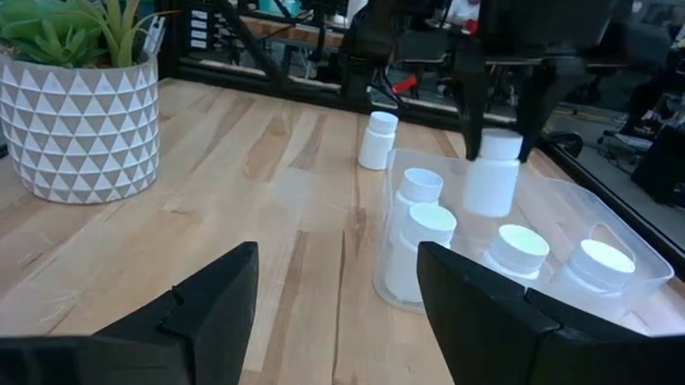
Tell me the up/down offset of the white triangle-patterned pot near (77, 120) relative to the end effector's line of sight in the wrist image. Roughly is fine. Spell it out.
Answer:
Up: seven millimetres
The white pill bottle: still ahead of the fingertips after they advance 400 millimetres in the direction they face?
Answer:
No
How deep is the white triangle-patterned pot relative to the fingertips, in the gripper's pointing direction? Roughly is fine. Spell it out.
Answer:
Two hundred ten millimetres
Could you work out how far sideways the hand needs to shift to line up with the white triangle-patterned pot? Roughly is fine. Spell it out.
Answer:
Left: two hundred two millimetres
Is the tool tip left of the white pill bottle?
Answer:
Yes
